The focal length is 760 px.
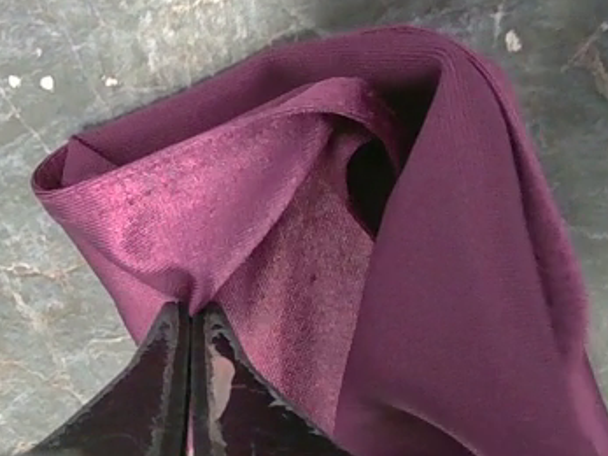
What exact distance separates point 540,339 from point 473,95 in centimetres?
5.0

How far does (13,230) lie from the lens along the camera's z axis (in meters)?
0.166

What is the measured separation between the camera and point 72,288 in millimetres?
171

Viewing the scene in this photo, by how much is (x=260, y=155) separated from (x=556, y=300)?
6.7cm

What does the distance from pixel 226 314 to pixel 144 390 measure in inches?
1.91

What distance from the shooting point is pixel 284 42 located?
0.471 ft

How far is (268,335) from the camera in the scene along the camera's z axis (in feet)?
0.503

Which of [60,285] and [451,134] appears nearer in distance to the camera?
[451,134]

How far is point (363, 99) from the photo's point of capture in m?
0.136

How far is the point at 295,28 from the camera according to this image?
0.467 ft

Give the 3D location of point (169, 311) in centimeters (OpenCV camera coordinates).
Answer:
(-2.5, 1.5, 13.8)

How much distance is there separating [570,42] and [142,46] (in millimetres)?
78

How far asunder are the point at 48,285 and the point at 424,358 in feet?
0.283

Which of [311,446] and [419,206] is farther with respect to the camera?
[419,206]

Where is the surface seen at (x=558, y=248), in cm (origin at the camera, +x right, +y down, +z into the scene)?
(4.8, 0.4, 15.5)

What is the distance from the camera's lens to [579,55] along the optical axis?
0.141 metres

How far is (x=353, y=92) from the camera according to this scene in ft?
0.444

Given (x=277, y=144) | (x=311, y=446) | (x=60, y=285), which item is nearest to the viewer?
(x=311, y=446)

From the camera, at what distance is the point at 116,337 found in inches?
6.93

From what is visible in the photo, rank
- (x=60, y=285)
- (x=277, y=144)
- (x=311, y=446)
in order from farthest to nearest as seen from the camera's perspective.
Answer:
(x=60, y=285)
(x=277, y=144)
(x=311, y=446)

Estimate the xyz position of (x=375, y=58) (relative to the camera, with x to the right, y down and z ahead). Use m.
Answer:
(0.012, -0.030, 0.138)

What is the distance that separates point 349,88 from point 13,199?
8.0cm

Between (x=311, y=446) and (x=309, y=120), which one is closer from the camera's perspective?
(x=311, y=446)
